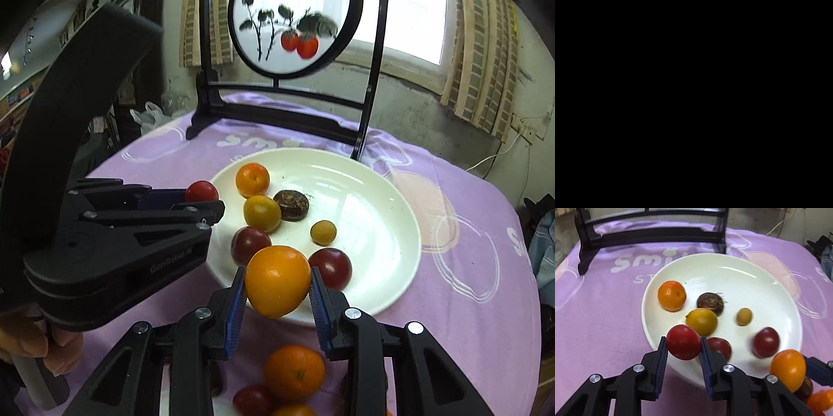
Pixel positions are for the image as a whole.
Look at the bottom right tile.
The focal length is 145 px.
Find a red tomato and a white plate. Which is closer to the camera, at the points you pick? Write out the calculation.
Red tomato: at (683, 342), depth: about 10.4 cm
White plate: at (766, 275), depth: about 25.3 cm
Depths: 10.4 < 25.3
Answer: red tomato
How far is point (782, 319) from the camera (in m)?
0.21
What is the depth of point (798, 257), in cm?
34.5
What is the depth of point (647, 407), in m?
0.14
